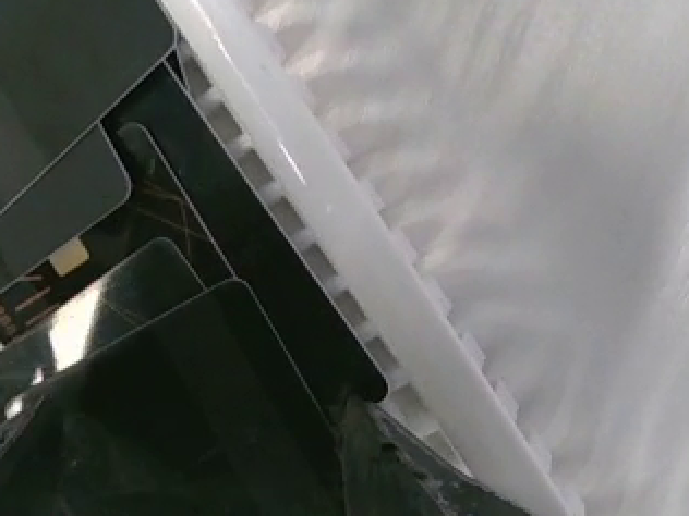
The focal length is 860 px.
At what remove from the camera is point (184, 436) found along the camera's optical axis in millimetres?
148

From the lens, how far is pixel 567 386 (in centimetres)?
14.0

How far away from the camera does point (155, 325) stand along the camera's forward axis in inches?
5.77

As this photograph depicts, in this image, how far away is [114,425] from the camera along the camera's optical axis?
0.149 meters

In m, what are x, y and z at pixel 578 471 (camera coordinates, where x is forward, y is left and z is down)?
(0.143, -0.038, 0.035)

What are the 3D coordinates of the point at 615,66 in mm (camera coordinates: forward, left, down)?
(127, -37, -27)

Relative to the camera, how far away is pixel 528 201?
13.5 cm

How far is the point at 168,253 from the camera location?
14.6 cm

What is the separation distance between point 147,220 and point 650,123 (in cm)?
8.0

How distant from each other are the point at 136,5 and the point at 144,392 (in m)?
0.066

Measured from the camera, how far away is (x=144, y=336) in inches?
5.79

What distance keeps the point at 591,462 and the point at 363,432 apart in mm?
38

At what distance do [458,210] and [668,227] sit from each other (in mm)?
30

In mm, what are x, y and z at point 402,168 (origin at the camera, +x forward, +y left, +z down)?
(140, -9, -14)

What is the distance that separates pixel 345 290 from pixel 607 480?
0.052 m

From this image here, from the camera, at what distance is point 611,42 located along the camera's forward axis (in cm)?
12.6

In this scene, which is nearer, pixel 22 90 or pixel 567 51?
pixel 567 51

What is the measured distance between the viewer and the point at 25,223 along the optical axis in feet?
0.507

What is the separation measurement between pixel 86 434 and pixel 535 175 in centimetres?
8.9
